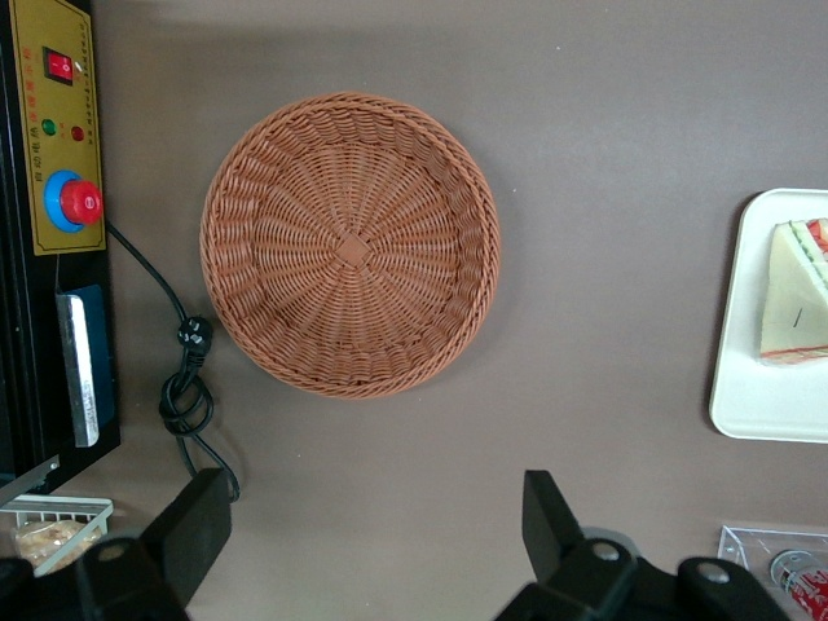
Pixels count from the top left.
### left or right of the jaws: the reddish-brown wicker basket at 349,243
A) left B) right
A)

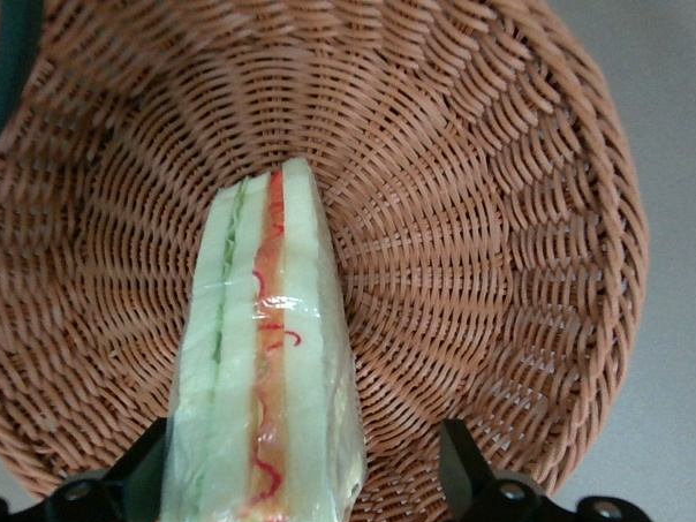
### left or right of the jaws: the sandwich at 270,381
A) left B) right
A)

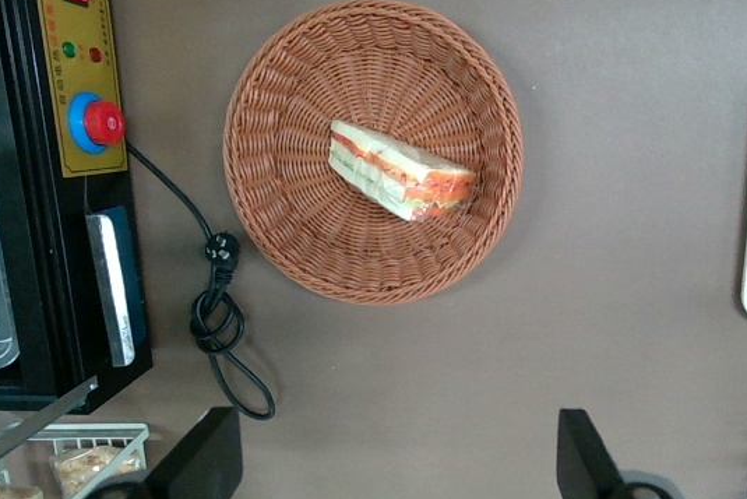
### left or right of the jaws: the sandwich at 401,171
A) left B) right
A)

